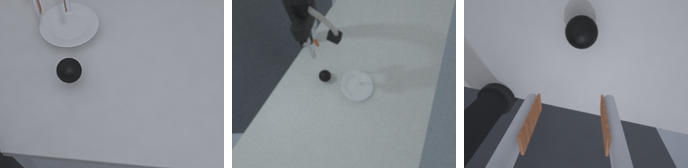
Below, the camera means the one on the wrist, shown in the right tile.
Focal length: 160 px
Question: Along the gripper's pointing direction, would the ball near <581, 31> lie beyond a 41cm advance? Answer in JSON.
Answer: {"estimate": false}

